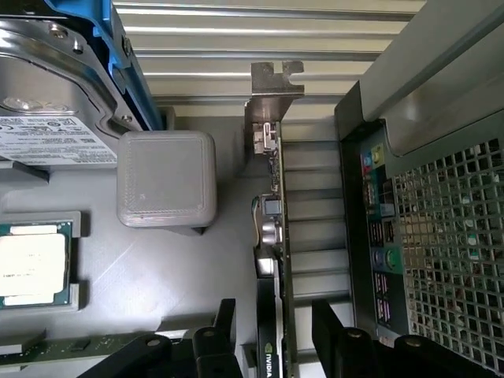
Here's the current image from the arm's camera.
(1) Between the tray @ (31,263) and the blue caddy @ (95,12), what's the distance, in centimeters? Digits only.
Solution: 17.2
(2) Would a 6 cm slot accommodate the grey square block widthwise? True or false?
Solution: true
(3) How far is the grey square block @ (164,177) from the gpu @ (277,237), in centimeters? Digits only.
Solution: 7.5
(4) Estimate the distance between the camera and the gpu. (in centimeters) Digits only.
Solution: 14.8
